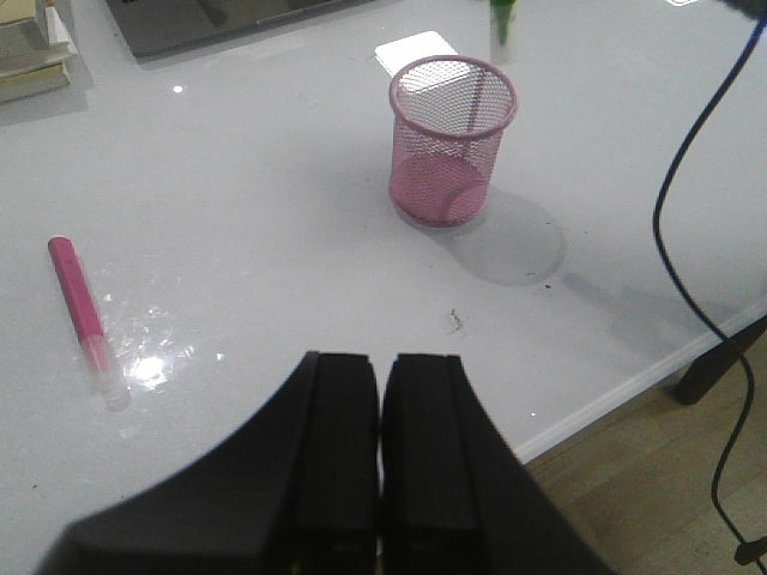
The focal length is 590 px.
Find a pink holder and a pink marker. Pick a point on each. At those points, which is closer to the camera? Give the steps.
Pink holder: at (453, 102), depth ≈ 44.9 cm
Pink marker: at (102, 364), depth ≈ 38.5 cm
Compare the depths: 38.5 < 44.9
Answer: pink marker
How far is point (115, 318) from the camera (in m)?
0.407
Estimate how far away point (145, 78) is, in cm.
56.1
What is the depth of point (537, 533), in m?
0.070
